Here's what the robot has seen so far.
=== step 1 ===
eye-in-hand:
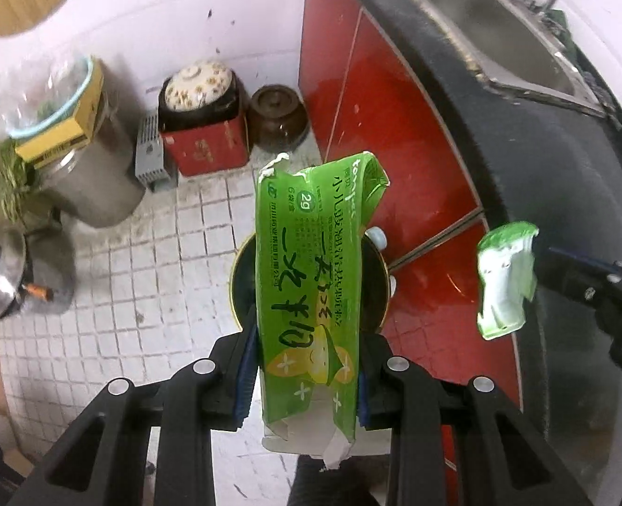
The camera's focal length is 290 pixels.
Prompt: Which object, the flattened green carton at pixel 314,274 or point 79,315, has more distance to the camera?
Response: Point 79,315

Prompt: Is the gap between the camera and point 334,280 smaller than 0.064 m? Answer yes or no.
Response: No

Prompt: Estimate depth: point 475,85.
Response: 0.219 m

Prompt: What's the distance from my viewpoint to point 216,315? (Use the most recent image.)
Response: 0.885 m

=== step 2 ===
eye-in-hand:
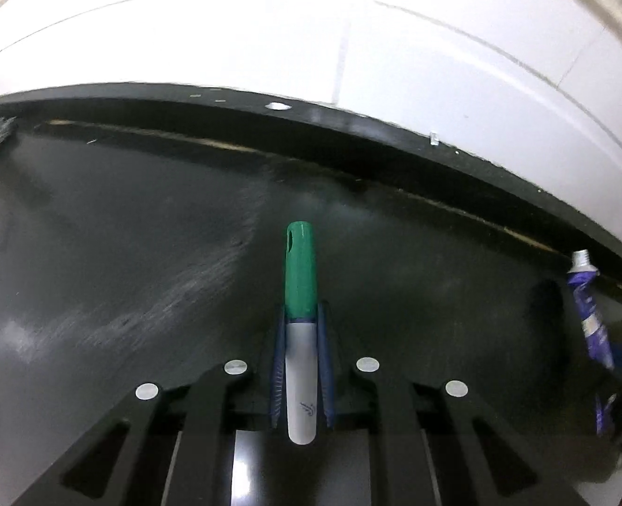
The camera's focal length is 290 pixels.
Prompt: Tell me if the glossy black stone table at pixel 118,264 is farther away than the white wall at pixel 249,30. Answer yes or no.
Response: Yes

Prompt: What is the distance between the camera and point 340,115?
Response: 0.158 m

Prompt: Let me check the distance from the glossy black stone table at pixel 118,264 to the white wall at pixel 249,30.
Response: 0.166 m

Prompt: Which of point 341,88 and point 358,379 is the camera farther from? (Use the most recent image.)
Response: Point 341,88

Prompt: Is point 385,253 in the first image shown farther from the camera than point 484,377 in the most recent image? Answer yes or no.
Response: Yes

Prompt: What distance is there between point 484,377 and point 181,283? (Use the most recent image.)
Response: 0.197 m

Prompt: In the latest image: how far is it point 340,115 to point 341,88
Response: 0.018 m

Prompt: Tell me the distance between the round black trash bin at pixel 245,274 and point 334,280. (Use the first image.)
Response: 0.372 m

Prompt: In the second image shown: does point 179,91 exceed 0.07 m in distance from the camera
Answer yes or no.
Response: Yes

